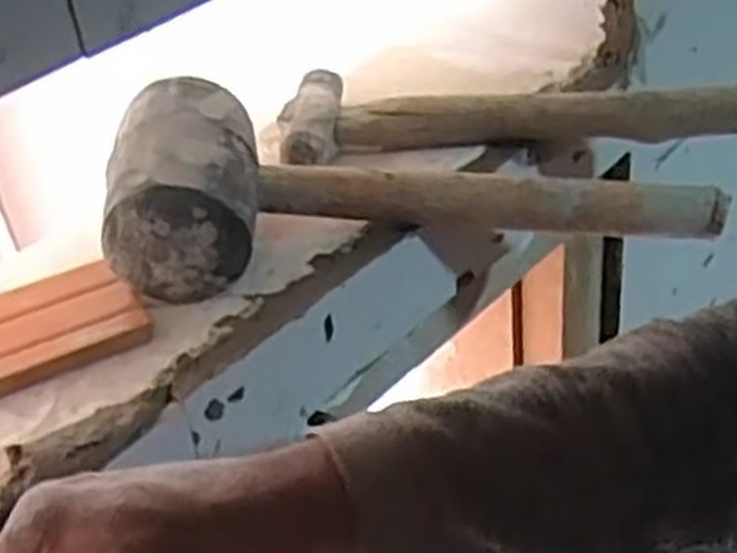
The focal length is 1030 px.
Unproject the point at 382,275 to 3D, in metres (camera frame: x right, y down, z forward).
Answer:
(0.007, 0.000, 0.503)

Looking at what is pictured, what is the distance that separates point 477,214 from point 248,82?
253 millimetres

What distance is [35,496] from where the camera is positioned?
30.7 centimetres

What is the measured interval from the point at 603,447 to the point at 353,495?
8.1 cm

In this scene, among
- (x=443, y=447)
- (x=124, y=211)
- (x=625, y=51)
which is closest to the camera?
(x=443, y=447)

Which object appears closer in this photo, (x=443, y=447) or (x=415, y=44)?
(x=443, y=447)

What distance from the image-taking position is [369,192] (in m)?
0.489

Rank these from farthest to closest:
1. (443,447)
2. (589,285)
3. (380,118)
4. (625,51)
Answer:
(589,285) → (625,51) → (380,118) → (443,447)

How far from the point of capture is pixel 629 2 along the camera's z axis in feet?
1.956

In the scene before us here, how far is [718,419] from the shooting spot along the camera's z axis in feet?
1.074

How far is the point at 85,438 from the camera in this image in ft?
1.293

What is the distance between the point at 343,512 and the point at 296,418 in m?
0.180

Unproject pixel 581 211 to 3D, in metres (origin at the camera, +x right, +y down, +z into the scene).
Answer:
(0.105, -0.032, 0.503)

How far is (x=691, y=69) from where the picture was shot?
2.232ft

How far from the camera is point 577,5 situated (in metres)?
0.626

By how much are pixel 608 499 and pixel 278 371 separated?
185 millimetres

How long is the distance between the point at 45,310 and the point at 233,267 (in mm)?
86

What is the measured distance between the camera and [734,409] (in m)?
0.328

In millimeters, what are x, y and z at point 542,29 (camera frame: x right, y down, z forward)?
(110, -156, 651)

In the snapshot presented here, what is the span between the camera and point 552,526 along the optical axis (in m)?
0.327

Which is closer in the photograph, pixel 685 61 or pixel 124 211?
pixel 124 211

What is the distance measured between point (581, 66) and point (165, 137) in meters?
0.283

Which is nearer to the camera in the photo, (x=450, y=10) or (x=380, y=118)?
(x=380, y=118)
